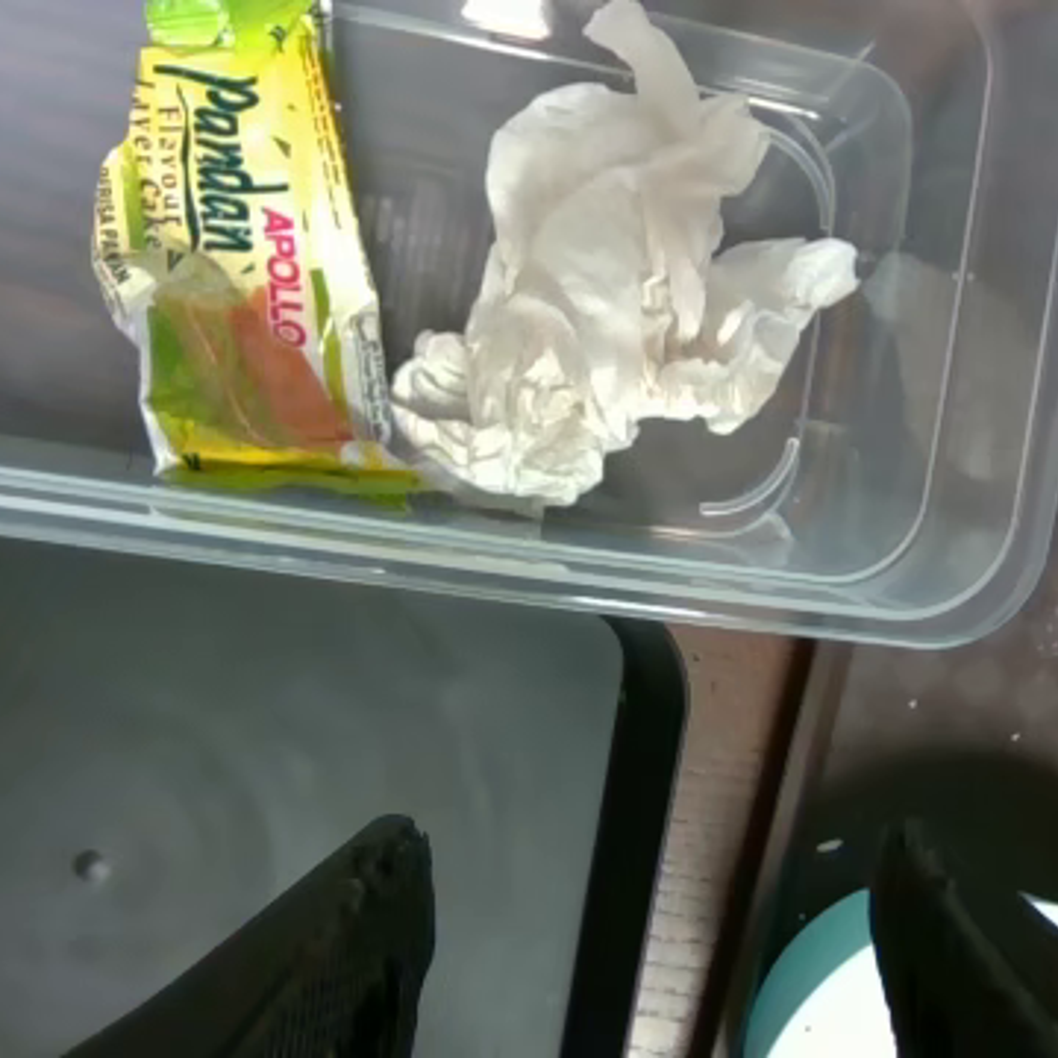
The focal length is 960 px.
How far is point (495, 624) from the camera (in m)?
0.25
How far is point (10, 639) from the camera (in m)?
0.23
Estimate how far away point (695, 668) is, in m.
0.26
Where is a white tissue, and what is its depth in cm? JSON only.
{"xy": [624, 333], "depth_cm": 20.2}
